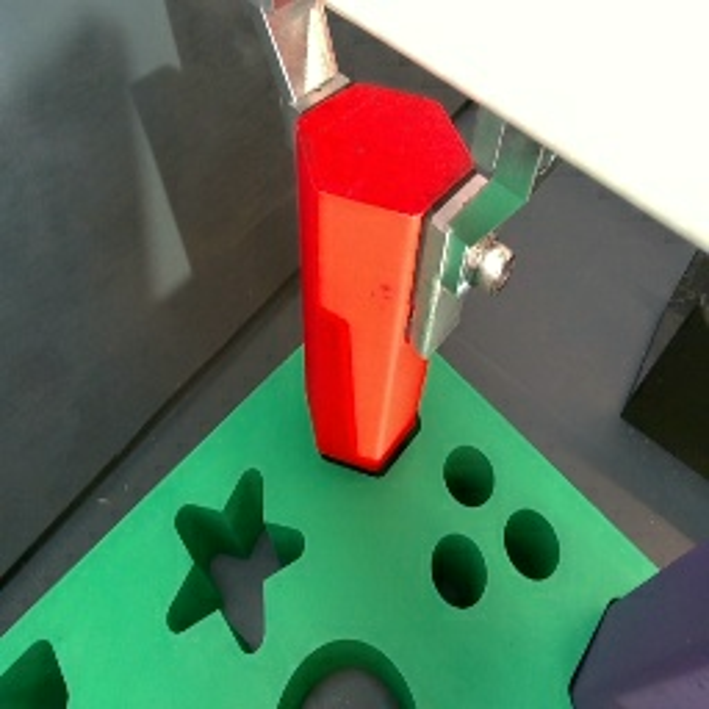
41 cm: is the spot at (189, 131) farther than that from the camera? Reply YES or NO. NO
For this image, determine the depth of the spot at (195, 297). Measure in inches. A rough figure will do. 11
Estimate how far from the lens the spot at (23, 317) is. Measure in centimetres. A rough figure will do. 22
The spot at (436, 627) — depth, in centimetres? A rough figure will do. 16
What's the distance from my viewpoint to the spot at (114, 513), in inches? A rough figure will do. 9
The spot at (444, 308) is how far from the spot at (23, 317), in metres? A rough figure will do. 0.22
